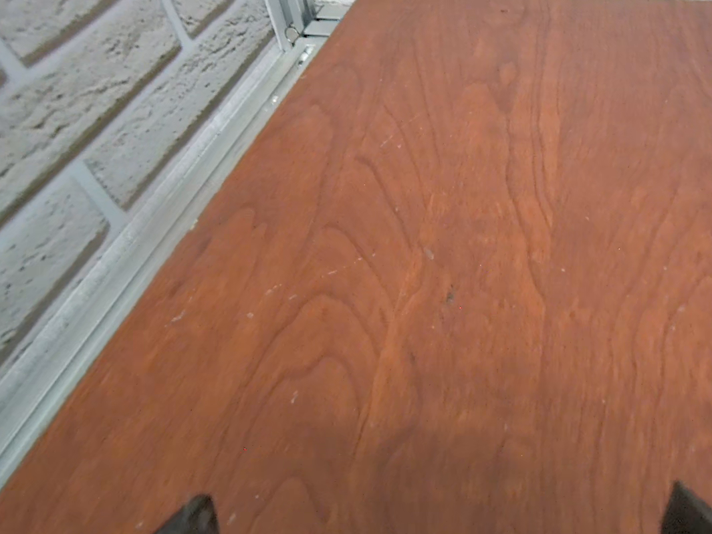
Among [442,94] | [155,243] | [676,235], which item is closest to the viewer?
[676,235]

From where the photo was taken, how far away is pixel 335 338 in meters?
0.203

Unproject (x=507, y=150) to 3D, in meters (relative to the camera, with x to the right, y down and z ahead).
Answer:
(0.090, -0.064, 0.252)

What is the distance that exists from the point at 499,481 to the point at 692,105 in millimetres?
246

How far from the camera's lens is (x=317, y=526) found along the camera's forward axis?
160 mm

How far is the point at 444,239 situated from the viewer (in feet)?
0.731

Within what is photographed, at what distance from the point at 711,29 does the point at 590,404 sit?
0.988ft

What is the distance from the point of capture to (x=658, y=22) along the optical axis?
0.303 m

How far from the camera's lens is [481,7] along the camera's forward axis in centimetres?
36.0

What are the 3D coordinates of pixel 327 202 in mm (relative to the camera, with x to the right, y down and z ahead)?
(-14, -33, 256)

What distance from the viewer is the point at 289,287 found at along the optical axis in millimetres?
225

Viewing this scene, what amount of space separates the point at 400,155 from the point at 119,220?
0.188 m

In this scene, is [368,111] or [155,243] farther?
[155,243]

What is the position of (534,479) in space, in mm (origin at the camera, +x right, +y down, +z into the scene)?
(63, 70, 150)

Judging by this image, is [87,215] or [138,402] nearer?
[138,402]

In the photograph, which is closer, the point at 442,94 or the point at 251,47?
the point at 442,94

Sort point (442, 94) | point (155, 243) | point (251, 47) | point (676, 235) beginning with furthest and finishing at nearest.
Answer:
point (251, 47), point (155, 243), point (442, 94), point (676, 235)

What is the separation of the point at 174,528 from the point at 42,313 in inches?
9.67

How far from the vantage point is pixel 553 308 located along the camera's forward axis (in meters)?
0.186

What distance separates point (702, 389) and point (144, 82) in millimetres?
353

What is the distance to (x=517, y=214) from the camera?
222mm

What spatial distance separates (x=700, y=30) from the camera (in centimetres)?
28.8
